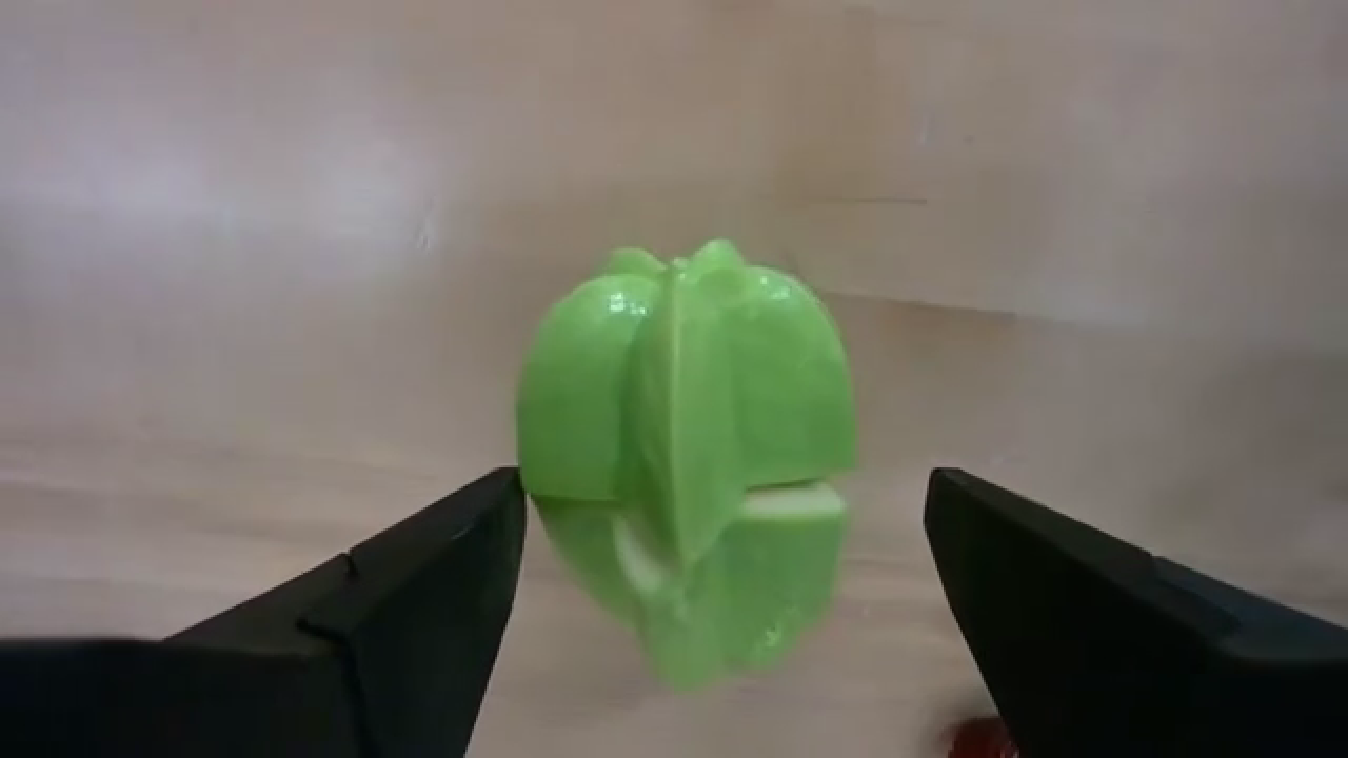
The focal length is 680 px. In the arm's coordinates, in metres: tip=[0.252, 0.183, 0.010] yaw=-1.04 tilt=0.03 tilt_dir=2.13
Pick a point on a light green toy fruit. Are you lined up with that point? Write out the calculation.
Light green toy fruit: pixel (685, 420)
Where the gripper would land: (741, 504)
Gap right in the image ≈ -0.008 m
Gap up in the image ≈ 0.022 m
Image right, in the arm's axes = (cos(yaw), sin(yaw)) = (cos(-1.04), sin(-1.04)) = (0.506, -0.862)
Image up, in the arm's axes = (-sin(yaw), cos(yaw)) = (0.862, 0.506)
Move = gap right × image right + gap up × image up = -0.008 × (0.506, -0.862) + 0.022 × (0.862, 0.506) = (0.015, 0.018) m
Goal = tip + move = (0.252, 0.183) + (0.015, 0.018) = (0.267, 0.201) m
Length of the move = √(0.015² + 0.018²) = 0.023 m
Lined up (within 0.02 m)? 0.023 ≥ 0.02, so no
